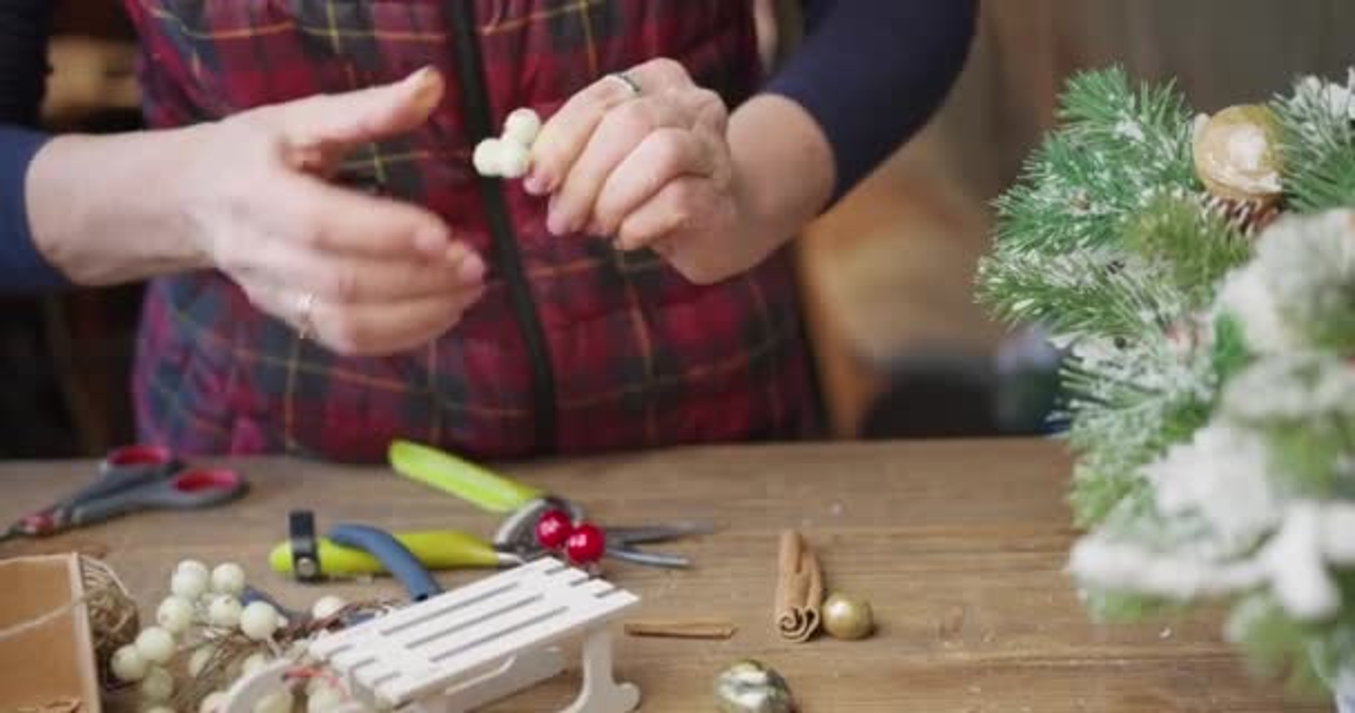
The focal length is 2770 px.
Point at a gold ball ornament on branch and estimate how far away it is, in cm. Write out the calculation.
Location: (1240, 163)
Edge pixels: (1229, 108), (1253, 228)
Apparent span = √((1253 - 1229)² + (228 - 108)²) = 122 px
Real span ≈ 4.5 cm
Depth = focal length · real span / apparent span = 2770 · 4.5 / 122 = 102.2 cm
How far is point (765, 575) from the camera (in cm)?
121.8
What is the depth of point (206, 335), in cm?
144.0
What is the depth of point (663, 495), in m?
1.319
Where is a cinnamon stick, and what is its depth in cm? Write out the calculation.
Location: (796, 589)
Edge pixels: (794, 531), (798, 642)
Apparent span = √((798 - 794)² + (642 - 531)²) = 111 px
Real span ≈ 4.8 cm
Depth = focal length · real span / apparent span = 2770 · 4.8 / 111 = 119.8 cm
